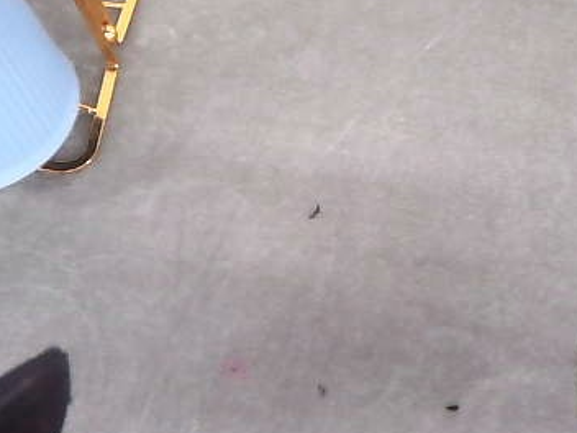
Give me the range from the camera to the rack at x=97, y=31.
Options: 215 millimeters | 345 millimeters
345 millimeters
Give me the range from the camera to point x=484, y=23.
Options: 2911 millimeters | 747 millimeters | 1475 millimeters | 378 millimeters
378 millimeters
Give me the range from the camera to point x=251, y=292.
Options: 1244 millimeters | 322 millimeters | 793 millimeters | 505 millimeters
322 millimeters
